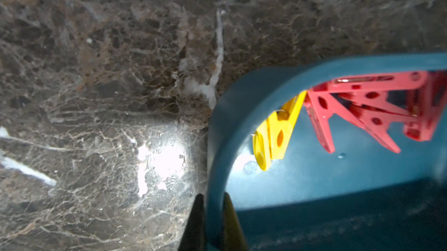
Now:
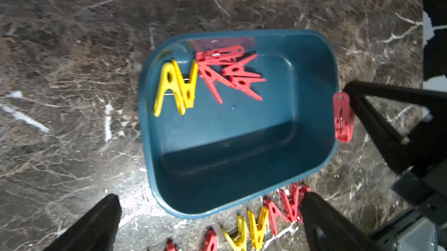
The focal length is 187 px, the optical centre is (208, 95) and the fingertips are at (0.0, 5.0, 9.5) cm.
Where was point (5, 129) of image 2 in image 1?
out of view
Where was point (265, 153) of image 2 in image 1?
[386, 226]
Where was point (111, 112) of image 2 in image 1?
[147, 157]
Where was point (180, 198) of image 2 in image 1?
out of view
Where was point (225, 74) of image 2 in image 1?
[351, 102]
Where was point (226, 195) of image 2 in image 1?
out of view
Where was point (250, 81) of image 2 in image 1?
[391, 119]
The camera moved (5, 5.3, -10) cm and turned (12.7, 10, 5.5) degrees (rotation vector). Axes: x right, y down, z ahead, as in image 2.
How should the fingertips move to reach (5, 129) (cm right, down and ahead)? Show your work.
Same point in image 1: out of view, so can't triangulate
Estimated depth ≈ 17.4 cm
Right of the camera ≈ -19.0 cm
Down from the camera ≈ 3.0 cm
Offset = (right, down, depth) − fingertips = (-19.0, 3.0, 17.4) − (0.0, 5.0, 9.5) = (-19.0, -2.0, 7.9) cm
Between the fingers? no
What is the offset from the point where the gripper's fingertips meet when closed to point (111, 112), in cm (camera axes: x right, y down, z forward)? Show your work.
Same point in image 1: (147, 157)
Lens distortion: small
Without the rotation = (147, 157) rotated by (-12.7, -10, -5.5) degrees = (108, 224)
Parallax in y = 224 − 112 = 112 px
Pixels from centre = 224 − 95 = 129 px
Depth = (focal length × move down − pixels from centre × move ahead) ÷ parallax = (187 × 5.3 − 129 × (-10)) ÷ 112 = (991.1 − (-1290)) ÷ 112 = 2281.1 ÷ 112 = 20.4 cm
Right of the camera ≈ -10.6 cm
Down from the camera ≈ 1.7 cm
Offset = (right, down, depth) − fingertips = (-10.6, 1.7, 20.4) − (0.0, 5.0, 9.5) = (-10.6, -3.3, 10.9) cm
Between the fingers? no
